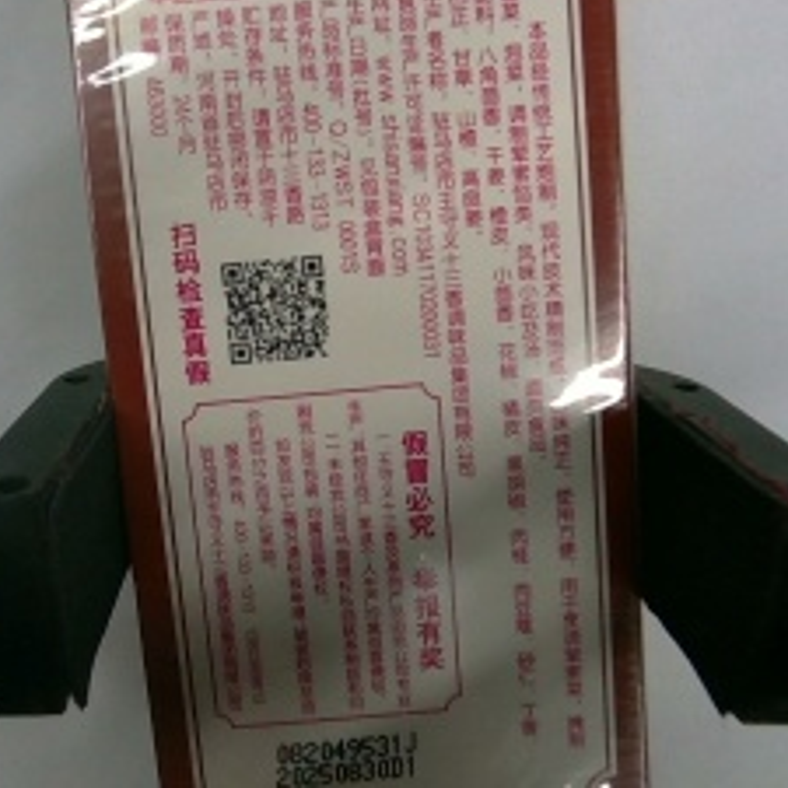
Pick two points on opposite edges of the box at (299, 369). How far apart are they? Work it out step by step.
Real size ≈ 5.1 cm
Edges: (113, 378), (624, 355)
Apparent size = √((624 - 113)² + (378 - 355)²) = 512 px
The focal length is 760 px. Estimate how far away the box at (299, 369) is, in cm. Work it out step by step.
Distance = focal length · real size / apparent size = 760 · 5.1 / 512 = 7.6 cm
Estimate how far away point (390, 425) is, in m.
0.076
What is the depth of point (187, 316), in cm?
7.6
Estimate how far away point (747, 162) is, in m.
0.106
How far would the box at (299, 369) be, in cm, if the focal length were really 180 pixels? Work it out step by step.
Distance = focal length · real size / apparent size = 180 · 5.1 / 512 = 1.8 cm
